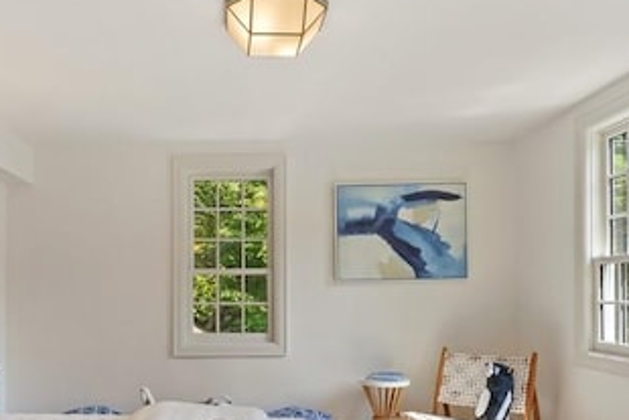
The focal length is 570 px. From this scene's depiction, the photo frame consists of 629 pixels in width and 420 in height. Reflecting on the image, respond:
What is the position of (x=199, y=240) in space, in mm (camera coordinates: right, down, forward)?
(-939, 252, 4533)

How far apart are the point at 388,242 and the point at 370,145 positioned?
2.54 ft

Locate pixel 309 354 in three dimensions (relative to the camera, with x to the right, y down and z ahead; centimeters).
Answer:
(-5, 113, 440)

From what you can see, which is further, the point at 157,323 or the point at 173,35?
the point at 157,323

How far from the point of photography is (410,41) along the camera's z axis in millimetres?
2839

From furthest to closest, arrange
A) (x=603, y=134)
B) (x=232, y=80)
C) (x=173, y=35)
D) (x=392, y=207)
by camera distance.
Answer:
(x=392, y=207) > (x=603, y=134) > (x=232, y=80) > (x=173, y=35)

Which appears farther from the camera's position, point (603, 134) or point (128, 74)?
point (603, 134)

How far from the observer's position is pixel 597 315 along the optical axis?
379cm

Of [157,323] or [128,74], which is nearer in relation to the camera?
[128,74]

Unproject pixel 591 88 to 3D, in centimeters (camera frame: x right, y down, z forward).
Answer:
(156, -67, 367)

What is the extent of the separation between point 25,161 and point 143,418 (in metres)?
2.88

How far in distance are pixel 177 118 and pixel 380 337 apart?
88.9 inches

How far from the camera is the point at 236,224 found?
180 inches

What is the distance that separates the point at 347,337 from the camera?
446 centimetres

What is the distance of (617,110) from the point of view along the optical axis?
3.58 meters

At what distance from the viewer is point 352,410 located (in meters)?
4.37

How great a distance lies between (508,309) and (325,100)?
2298mm

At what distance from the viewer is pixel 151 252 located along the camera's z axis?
4.34m

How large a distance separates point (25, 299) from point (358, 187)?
2761 mm

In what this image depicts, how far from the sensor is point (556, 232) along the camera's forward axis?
419cm

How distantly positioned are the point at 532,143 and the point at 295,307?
2.13m

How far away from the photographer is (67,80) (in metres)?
3.04

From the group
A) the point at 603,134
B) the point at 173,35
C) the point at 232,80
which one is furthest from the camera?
the point at 603,134
